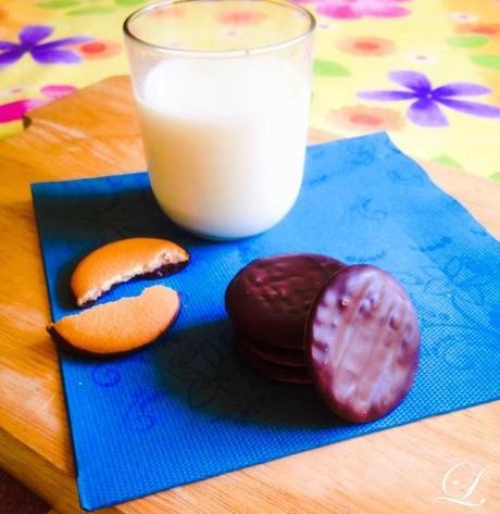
Quick check: width of the white milk at (225, 141)? Give it in cm. A rough figure will do. Number only.
7
The stack of chocolate cookies at (328, 329) is how far from the camera? Give it in cm. A rough figure will do. Number only.
33
Measure the stack of chocolate cookies at (328, 329) to the white milk at (225, 141), straight line. Give it in cm. A rough figure will do. Number only.
10
What does the stack of chocolate cookies at (328, 329) measure lengthwise? Give it in cm. A rough figure will do. Number only.
7
